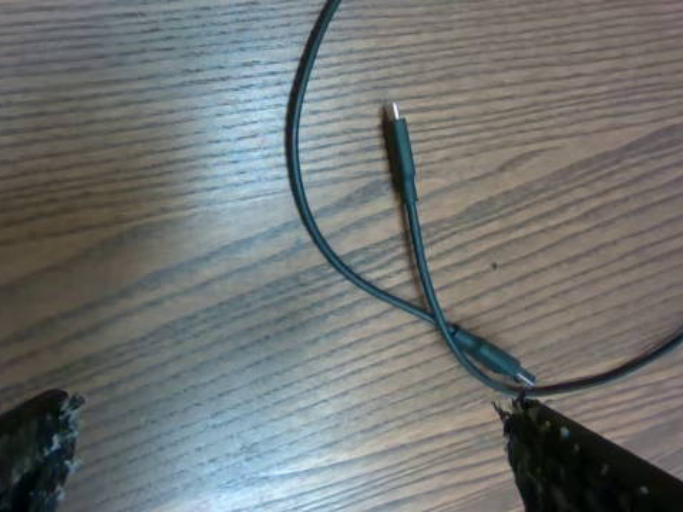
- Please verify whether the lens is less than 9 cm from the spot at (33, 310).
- no
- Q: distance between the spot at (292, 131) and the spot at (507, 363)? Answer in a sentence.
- Taking depth into account, the spot at (292, 131) and the spot at (507, 363) are 14.4 cm apart.
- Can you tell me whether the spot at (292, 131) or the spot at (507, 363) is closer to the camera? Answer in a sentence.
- From the camera's viewpoint, the closer of the spot at (292, 131) and the spot at (507, 363) is the spot at (292, 131).
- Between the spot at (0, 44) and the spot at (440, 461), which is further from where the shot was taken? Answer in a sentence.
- Of the spot at (440, 461) and the spot at (0, 44), the more distant from the viewpoint is the spot at (440, 461).
